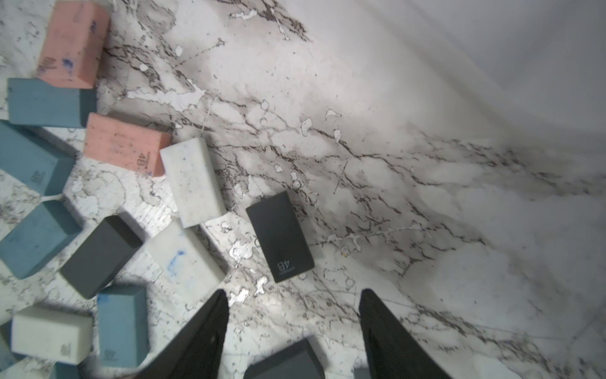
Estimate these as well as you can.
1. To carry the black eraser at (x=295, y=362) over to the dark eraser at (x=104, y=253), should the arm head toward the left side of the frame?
yes
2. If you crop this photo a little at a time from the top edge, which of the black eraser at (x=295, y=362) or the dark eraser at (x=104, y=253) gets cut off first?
the dark eraser
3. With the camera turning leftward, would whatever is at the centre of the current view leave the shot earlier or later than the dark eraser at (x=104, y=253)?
earlier
